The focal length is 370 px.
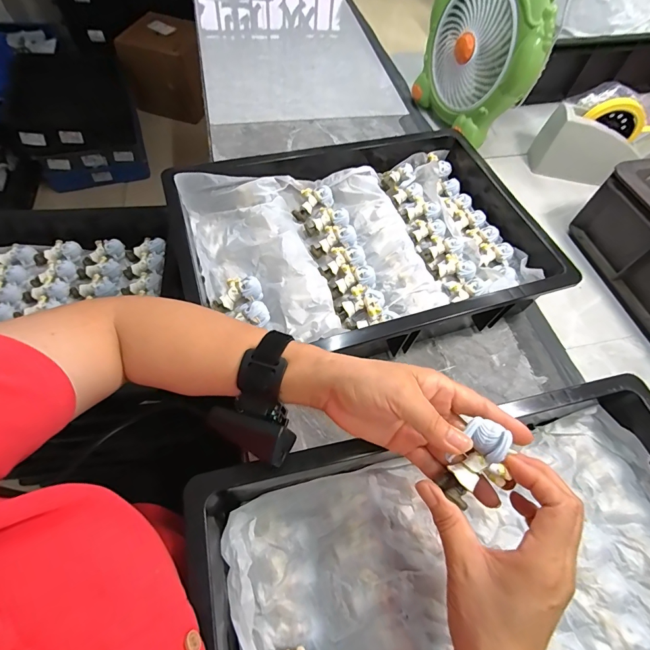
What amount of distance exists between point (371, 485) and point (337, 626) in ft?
0.358

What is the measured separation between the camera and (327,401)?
0.881 feet

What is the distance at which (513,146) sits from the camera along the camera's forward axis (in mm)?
662

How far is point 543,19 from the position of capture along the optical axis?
474 millimetres

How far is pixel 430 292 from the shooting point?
42.7 cm

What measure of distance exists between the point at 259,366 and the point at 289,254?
0.189m

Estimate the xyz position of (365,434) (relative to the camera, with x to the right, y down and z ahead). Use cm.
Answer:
(3.1, 8.3, 27.7)

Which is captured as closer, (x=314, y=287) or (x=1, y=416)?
(x=1, y=416)

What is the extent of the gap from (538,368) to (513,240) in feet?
0.550

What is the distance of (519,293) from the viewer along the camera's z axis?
1.282ft

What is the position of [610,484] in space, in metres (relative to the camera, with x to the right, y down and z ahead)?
(0.279, 0.156, 0.357)

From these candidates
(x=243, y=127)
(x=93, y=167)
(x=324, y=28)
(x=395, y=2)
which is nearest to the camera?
(x=243, y=127)

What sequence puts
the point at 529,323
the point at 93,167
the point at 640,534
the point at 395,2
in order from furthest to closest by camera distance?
the point at 93,167 → the point at 395,2 → the point at 529,323 → the point at 640,534

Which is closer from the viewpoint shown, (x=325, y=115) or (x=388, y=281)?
(x=388, y=281)

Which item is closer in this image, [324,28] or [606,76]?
[606,76]

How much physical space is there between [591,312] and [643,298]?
2.50 inches

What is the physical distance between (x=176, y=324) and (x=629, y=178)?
56.3 cm

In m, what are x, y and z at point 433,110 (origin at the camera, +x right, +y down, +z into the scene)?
(0.199, -0.393, 0.670)

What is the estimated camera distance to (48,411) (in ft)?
0.747

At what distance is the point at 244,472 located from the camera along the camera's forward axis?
287 mm

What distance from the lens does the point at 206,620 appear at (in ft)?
0.791

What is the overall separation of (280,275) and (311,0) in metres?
2.643

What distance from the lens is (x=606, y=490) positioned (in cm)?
35.6
